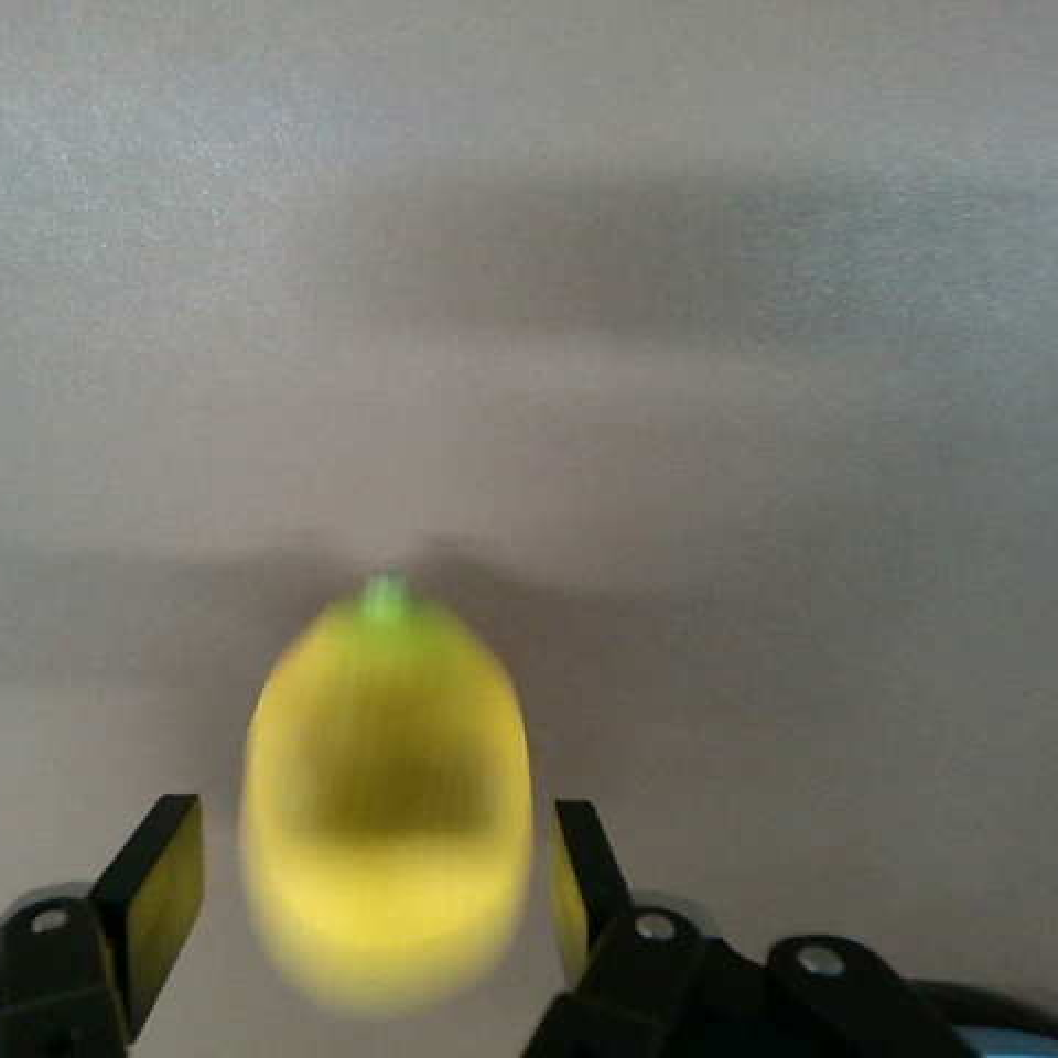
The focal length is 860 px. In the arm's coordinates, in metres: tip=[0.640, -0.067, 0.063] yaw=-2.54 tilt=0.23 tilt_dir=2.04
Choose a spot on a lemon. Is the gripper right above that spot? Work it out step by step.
Lemon: pixel (386, 794)
Spot straight below the gripper: (376, 861)
Offset right in the picture ~ 0.002 m
Offset up in the picture ~ 0.016 m
Picture right, in the arm's axes = (cos(yaw), sin(yaw)) = (cos(-2.54), sin(-2.54)) = (-0.824, -0.566)
Picture up, in the arm's axes = (-sin(yaw), cos(yaw)) = (0.566, -0.824)
Move = offset right * picture right + offset up * picture up = 0.002 * (-0.824, -0.566) + 0.016 * (0.566, -0.824) = (0.007, -0.014) m
New position = tip + move = (0.640, -0.067) + (0.007, -0.014) = (0.647, -0.081) m
Length of the move = sqrt(0.007**2 + (-0.014)**2) = 0.016 m
Lined up (within 0.02 m)? 0.016 < 0.02, so yes
